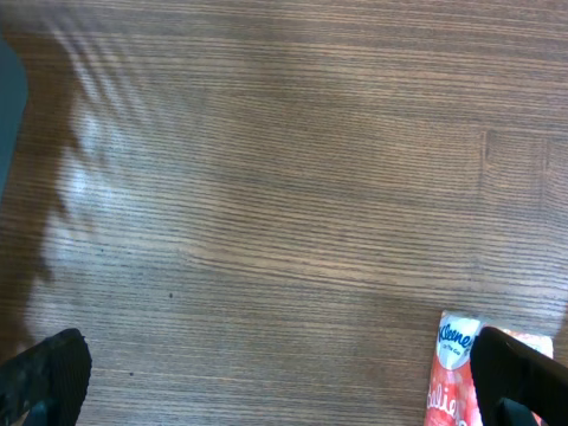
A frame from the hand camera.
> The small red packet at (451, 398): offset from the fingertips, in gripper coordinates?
Right: 7.8 cm; down: 8.1 cm; forward: 4.9 cm
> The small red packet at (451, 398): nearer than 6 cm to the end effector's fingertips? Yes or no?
No
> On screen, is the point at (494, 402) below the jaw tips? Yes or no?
Yes
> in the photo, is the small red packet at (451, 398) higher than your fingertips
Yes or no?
No
